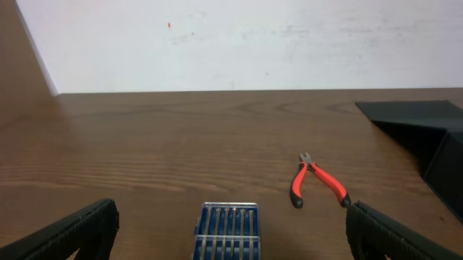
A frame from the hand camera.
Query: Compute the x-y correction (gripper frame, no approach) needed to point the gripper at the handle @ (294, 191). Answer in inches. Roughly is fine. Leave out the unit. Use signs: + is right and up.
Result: (+3, -5)
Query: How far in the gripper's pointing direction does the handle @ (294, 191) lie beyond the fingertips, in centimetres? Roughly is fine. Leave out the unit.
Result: 17
